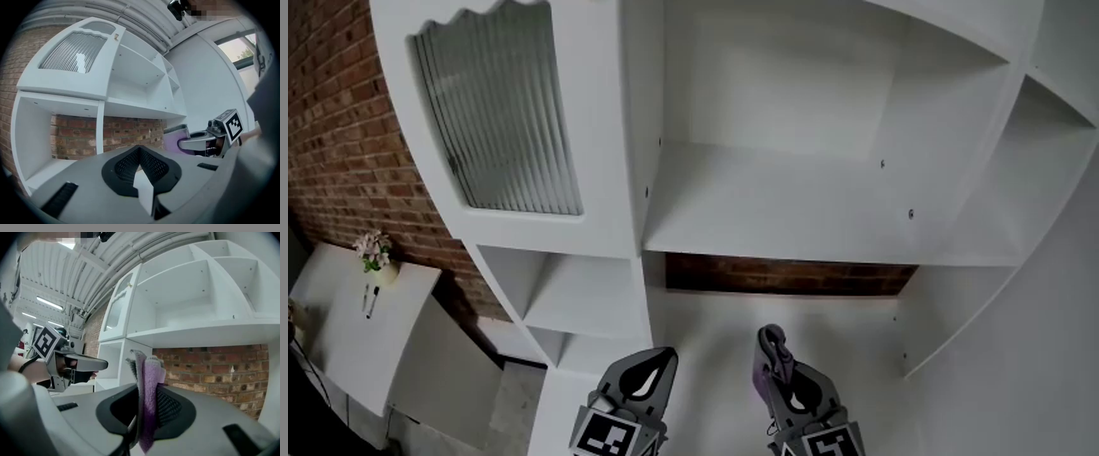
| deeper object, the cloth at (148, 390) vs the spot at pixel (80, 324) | the spot at pixel (80, 324) |
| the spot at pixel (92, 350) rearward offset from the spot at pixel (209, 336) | 134.5 cm |
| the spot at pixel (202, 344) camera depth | 28.0 cm |
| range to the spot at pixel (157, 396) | 8.3 cm |
